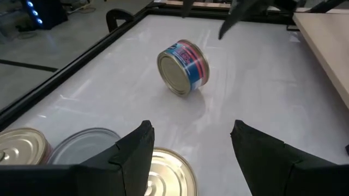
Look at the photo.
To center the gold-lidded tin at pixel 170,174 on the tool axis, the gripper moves 1 inch left and 3 inches down.
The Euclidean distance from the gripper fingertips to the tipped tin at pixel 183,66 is 6 inches.
